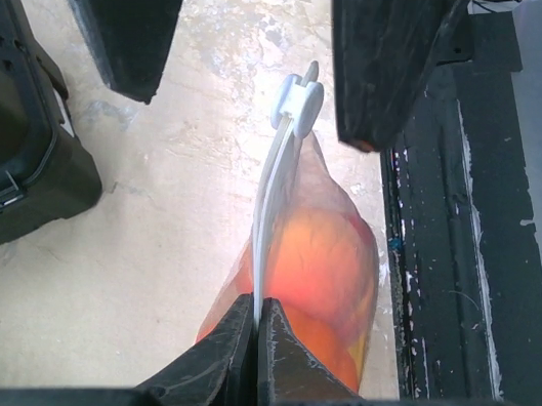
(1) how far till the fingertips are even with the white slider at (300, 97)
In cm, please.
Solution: 3.1 cm
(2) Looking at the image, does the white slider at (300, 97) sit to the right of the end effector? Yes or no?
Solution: yes
